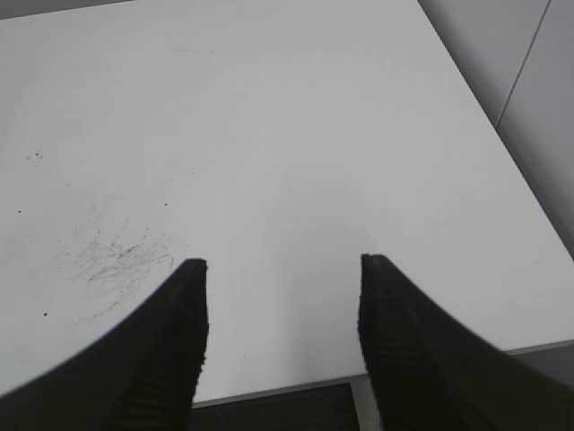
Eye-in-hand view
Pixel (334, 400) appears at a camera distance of 107cm.
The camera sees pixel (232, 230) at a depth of 41cm.
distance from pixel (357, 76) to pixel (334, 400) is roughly 83cm
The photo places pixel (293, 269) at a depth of 38cm.
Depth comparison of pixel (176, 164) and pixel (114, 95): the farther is pixel (114, 95).
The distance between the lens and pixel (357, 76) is 53cm.
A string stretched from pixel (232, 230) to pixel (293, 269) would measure 7cm.
